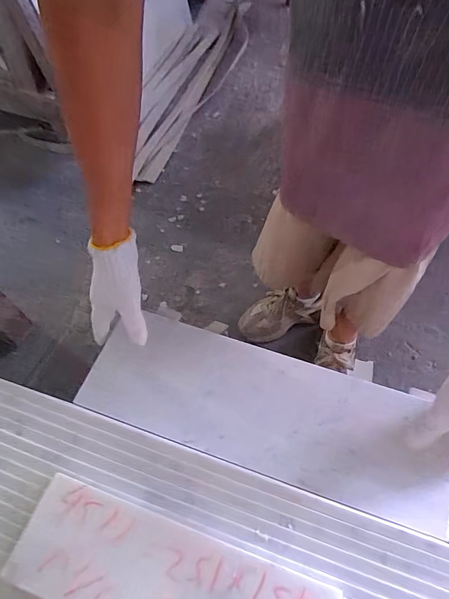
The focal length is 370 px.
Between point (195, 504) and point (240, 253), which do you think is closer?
point (195, 504)

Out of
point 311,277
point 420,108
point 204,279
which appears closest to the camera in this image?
point 420,108

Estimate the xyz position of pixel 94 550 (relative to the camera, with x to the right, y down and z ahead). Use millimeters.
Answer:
(-94, 181, 246)

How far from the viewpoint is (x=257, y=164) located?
4.086 feet

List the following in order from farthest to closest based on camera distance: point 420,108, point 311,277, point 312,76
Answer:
point 311,277
point 312,76
point 420,108

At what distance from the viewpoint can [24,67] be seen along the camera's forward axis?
1.074 meters

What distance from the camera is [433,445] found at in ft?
1.283

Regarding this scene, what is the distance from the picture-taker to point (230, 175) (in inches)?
48.07

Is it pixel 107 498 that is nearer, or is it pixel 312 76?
pixel 107 498

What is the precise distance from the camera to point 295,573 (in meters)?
0.235

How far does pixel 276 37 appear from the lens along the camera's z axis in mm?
1600

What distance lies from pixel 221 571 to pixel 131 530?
72mm

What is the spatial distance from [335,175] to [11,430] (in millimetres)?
455

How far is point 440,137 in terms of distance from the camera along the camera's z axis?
1.334 feet

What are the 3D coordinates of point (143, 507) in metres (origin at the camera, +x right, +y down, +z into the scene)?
(-0.061, 0.159, 0.263)

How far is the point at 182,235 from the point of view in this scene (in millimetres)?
1094

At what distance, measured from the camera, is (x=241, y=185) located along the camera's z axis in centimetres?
119.0

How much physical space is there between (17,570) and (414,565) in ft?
0.928

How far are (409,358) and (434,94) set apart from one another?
627 millimetres

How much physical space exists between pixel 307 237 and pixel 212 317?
1.221 feet

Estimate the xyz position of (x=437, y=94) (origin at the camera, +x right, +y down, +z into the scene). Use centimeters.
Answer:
(21.4, -20.0, 39.2)

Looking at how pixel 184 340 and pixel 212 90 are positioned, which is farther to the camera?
pixel 212 90

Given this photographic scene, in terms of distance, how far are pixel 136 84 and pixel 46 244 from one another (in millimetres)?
830
